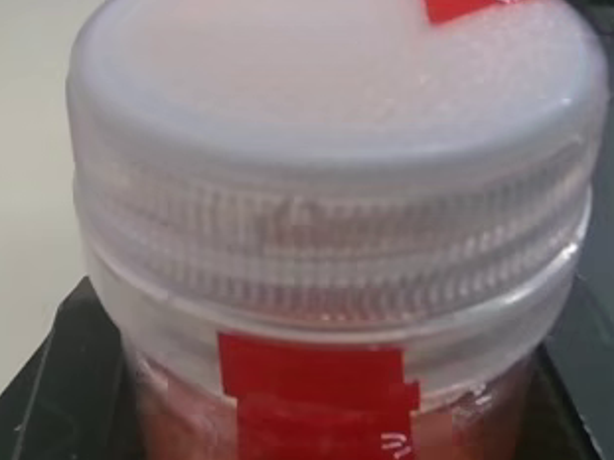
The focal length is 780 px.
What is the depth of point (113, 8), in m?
0.064
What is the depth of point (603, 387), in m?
0.060
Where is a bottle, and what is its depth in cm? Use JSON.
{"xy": [312, 356], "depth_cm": 5.4}
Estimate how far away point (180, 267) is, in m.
0.054
